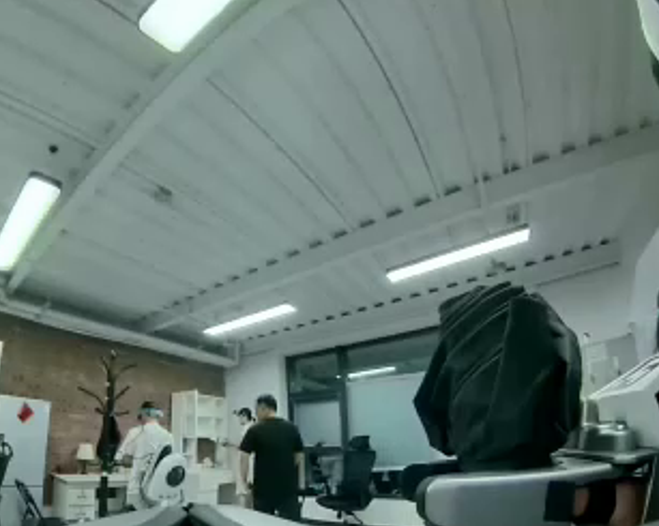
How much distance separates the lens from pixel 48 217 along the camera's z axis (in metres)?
1.842

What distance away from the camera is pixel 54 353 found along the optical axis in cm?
271.6

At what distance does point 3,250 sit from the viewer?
1.571 meters

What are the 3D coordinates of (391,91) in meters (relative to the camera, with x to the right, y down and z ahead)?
(0.400, -0.977, 1.959)

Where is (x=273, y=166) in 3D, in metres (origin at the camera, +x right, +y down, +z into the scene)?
(-0.348, -0.665, 2.262)

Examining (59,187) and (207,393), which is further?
(207,393)

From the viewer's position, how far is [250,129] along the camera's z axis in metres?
1.961

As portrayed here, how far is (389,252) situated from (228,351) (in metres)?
3.215

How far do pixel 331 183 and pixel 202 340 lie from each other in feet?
11.724

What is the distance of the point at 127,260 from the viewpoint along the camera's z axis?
276.8 centimetres

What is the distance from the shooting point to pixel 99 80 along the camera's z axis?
1372 mm

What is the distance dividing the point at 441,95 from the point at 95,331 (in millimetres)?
4001

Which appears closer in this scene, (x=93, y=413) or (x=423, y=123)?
(x=423, y=123)

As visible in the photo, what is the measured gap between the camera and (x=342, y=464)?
3.897 meters

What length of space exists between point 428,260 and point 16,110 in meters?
3.219

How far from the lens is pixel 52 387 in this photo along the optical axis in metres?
2.532

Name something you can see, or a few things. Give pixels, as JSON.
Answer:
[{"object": "umbrella", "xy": [499, 383]}]

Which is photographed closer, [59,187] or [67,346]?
[59,187]
